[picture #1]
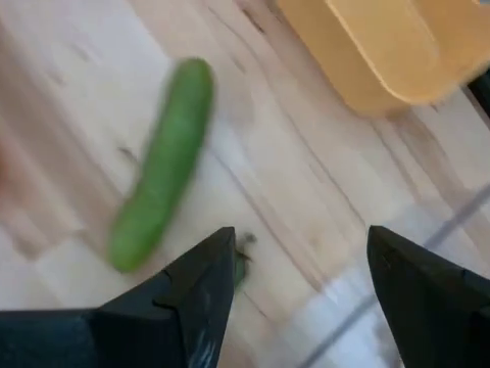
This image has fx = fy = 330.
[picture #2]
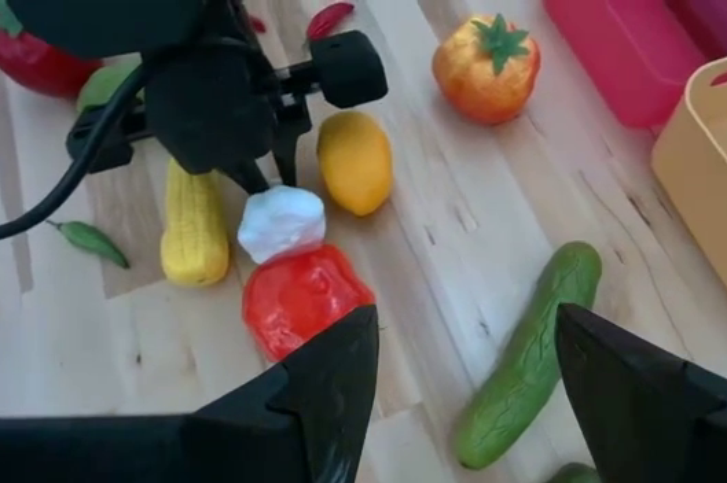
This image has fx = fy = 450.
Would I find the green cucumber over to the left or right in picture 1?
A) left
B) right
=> A) left
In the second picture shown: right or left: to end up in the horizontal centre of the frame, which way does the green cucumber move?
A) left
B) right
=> A) left
